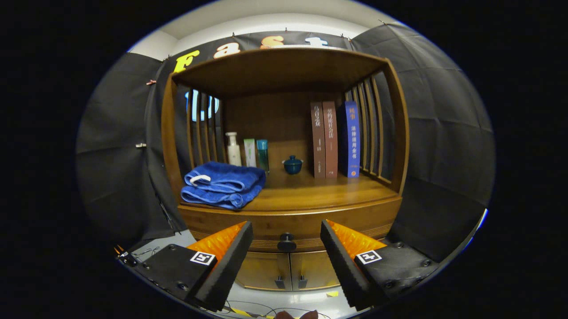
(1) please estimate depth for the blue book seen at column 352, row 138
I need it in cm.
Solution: 40.1 cm
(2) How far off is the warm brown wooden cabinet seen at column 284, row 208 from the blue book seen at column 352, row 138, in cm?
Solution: 30.5 cm
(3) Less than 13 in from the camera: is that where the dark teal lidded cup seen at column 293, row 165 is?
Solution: no
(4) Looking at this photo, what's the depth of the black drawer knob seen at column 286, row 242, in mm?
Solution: 232 mm
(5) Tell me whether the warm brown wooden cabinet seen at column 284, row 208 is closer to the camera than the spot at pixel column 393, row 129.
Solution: yes
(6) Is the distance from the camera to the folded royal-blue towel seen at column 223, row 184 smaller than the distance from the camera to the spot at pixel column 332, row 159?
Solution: yes
